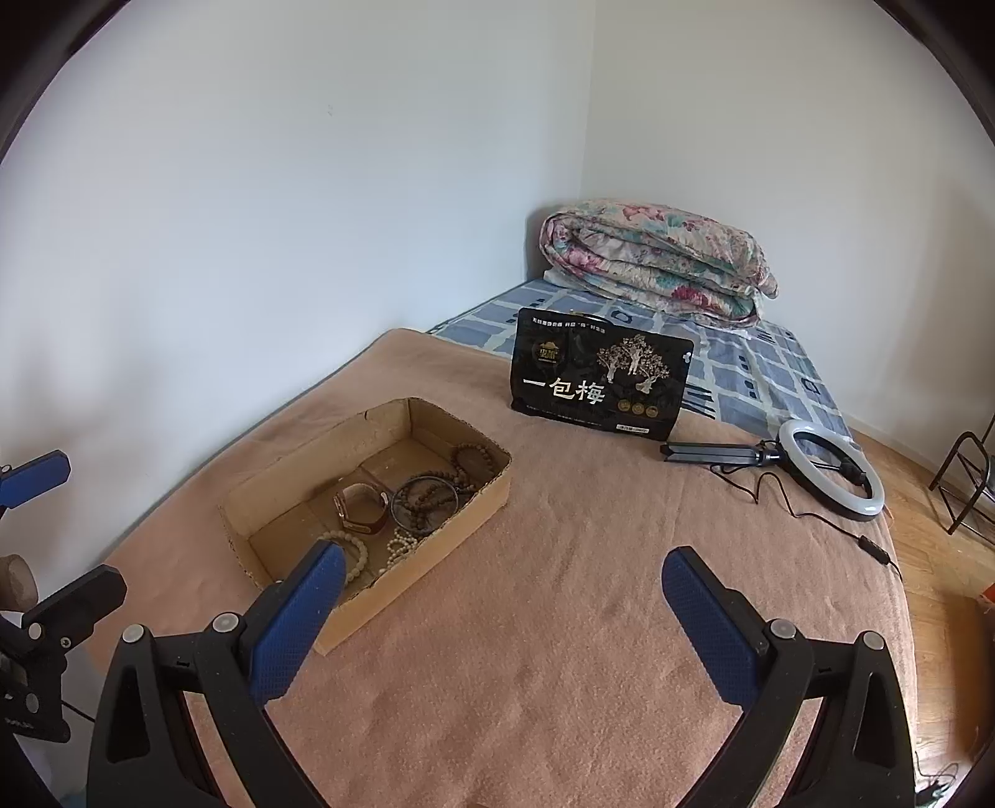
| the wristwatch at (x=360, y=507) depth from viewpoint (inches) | 14.8 |
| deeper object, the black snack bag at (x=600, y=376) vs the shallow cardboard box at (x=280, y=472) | black snack bag |
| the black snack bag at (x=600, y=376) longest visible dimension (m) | 0.237 |
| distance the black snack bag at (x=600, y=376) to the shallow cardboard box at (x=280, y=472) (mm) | 405 |
